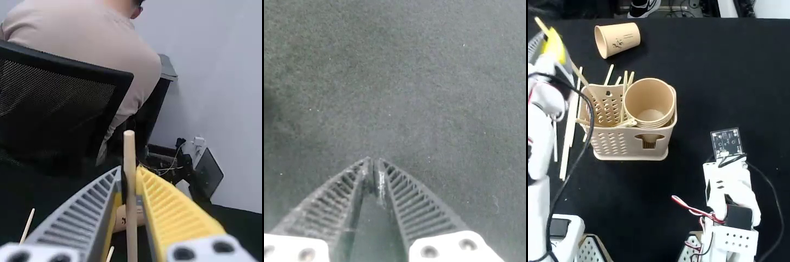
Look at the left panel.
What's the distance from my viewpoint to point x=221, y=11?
1241 millimeters
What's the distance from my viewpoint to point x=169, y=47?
1424 millimeters
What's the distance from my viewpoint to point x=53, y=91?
561 millimeters
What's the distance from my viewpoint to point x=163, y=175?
1505 millimeters
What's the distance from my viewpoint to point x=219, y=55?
1317 millimeters
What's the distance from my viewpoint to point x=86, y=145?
731 millimeters
